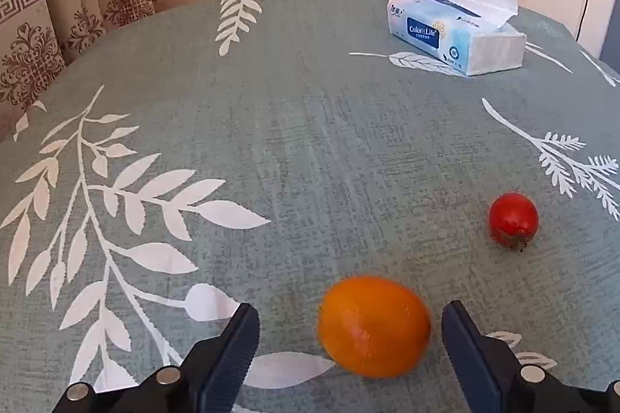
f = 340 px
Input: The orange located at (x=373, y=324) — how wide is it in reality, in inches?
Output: approx. 1.6 inches
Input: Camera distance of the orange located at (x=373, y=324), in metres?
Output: approx. 0.107 metres
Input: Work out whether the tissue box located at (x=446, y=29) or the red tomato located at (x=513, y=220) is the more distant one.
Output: the tissue box
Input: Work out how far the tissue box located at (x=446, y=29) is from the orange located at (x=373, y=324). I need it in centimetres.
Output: approx. 26.9 centimetres
